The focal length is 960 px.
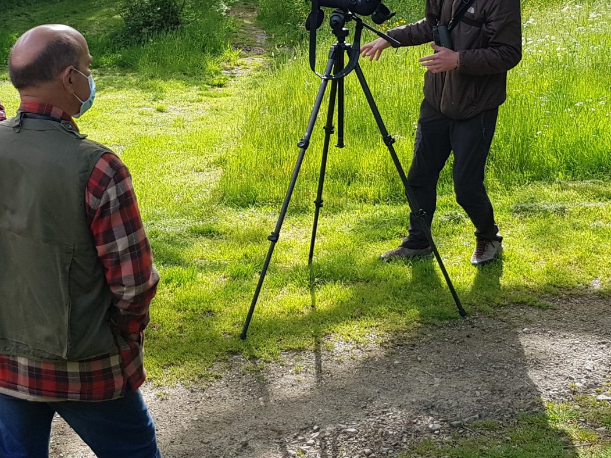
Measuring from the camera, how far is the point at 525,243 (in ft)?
21.5

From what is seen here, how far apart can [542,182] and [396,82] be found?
2.12 metres

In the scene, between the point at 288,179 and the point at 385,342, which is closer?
the point at 385,342

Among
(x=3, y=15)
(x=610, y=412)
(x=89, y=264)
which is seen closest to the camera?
(x=89, y=264)

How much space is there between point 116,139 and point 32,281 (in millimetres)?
7086

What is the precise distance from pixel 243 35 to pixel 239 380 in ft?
35.9

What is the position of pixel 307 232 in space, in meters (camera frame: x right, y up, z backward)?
(0.01, -0.02, -7.00)

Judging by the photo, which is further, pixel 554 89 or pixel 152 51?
pixel 152 51

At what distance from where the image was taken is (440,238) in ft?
22.0

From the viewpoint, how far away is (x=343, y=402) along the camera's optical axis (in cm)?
481

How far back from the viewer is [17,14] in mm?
17096

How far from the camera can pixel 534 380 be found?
4.91m

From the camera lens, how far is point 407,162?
26.3ft

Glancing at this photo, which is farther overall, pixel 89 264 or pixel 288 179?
pixel 288 179

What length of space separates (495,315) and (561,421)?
1.21 metres

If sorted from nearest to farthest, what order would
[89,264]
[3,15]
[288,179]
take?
[89,264] < [288,179] < [3,15]

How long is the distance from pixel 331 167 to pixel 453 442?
3.92 meters

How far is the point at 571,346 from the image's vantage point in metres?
5.25

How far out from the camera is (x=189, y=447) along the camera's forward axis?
4474 millimetres

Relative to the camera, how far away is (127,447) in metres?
3.25

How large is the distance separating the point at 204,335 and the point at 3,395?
7.98 ft

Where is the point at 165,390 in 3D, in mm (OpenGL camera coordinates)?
(-720, -822, -4984)

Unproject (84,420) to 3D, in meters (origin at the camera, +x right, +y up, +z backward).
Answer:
(-0.72, -0.62, -3.17)
